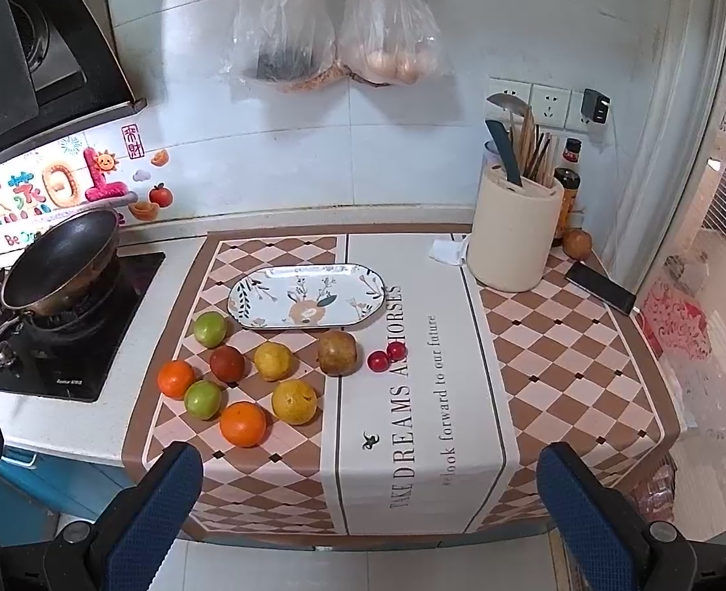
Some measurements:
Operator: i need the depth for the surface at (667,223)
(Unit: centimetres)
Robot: Depth: 64.9 centimetres.
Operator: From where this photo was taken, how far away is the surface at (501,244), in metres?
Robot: 0.667 metres, roughly.
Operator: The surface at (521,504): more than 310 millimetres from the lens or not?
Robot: yes
